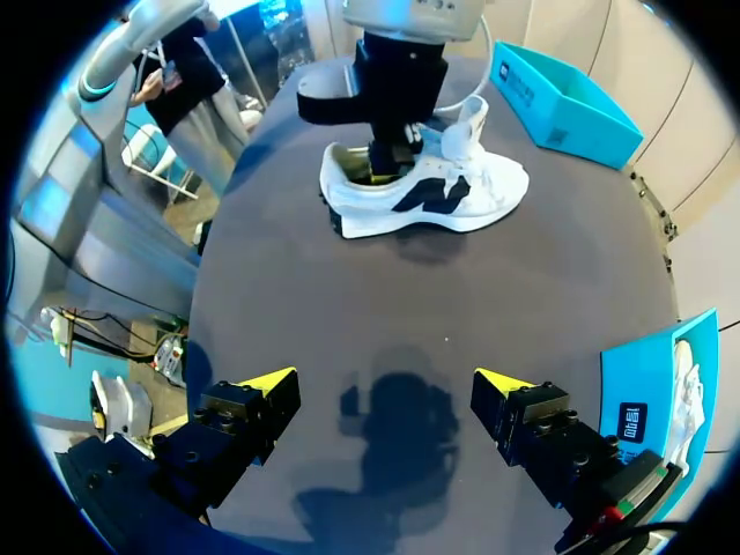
Of the spot at (553, 116) and the spot at (281, 408), which has the smaller depth?
Answer: the spot at (281, 408)
Compute the depth of the spot at (254, 217) in camera coordinates.
Answer: 0.356 m
Between the spot at (453, 398) and the spot at (191, 223), which is further from where the shot was taken?
Answer: the spot at (191, 223)
In this photo, does the spot at (308, 179) lie less than 0.79 m from the point the shot was taken from?
Answer: yes
Give me the range from the camera to the spot at (420, 489).
Answer: 0.217 m
